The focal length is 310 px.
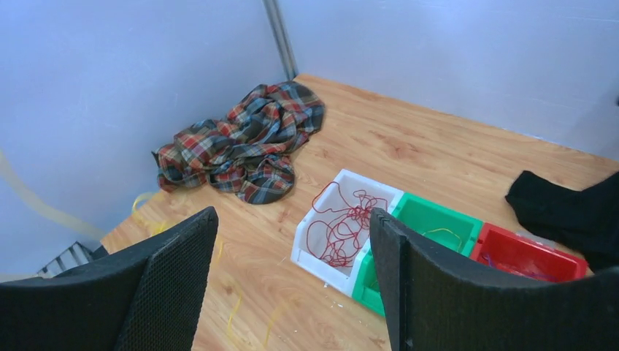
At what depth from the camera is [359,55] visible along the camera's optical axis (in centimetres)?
78.1

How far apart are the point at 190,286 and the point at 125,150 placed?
2.339 ft

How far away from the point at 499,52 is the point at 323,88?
44.9 cm

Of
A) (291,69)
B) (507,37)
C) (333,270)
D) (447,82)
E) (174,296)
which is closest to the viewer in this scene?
(174,296)

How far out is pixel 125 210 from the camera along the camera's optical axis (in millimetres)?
767

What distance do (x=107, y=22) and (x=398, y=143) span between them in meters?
0.634

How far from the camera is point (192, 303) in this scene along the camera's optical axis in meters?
0.114

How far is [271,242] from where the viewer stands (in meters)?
0.598

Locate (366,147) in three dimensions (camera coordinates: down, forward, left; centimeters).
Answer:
(-5.9, 70.7, -13.5)

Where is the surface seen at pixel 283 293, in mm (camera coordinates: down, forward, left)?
(201, 527, 39)

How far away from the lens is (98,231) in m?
0.739

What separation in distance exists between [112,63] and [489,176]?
77.2 cm

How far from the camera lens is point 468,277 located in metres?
0.067

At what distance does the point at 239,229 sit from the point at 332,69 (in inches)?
20.23

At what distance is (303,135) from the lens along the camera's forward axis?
0.748m

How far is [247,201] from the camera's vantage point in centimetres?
66.7

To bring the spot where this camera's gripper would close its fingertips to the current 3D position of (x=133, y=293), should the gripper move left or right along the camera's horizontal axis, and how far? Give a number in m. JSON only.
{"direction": "left", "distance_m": 0.036}

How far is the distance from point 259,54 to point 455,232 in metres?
0.685

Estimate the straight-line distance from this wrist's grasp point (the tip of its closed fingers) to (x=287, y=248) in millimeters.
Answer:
449

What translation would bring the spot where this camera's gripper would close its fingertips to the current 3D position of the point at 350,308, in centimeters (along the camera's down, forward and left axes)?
(19.0, 33.7, -7.3)

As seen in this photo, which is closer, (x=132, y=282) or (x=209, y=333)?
(x=132, y=282)

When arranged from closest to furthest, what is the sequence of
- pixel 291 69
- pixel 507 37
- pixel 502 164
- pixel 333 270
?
pixel 333 270, pixel 507 37, pixel 502 164, pixel 291 69

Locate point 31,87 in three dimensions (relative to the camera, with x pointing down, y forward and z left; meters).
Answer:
(-0.153, 0.552, 0.489)

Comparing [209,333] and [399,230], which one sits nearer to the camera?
[399,230]

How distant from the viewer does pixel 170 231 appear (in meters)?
0.109

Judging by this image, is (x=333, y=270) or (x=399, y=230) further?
(x=333, y=270)

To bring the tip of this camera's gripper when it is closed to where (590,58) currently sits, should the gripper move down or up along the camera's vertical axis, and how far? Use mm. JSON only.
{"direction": "up", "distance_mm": 197}
